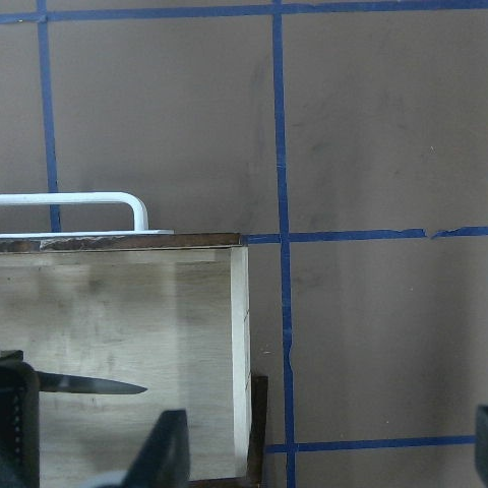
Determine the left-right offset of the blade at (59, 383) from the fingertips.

Left 20.6 centimetres

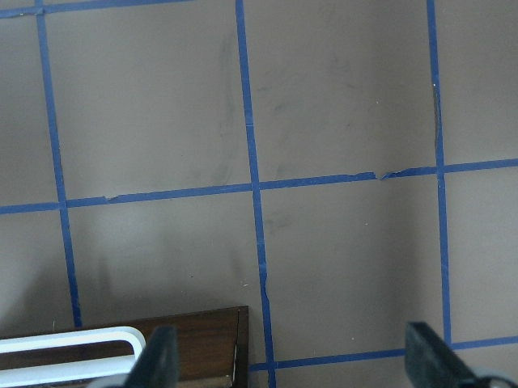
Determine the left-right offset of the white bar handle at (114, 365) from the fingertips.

Left 14.0 centimetres

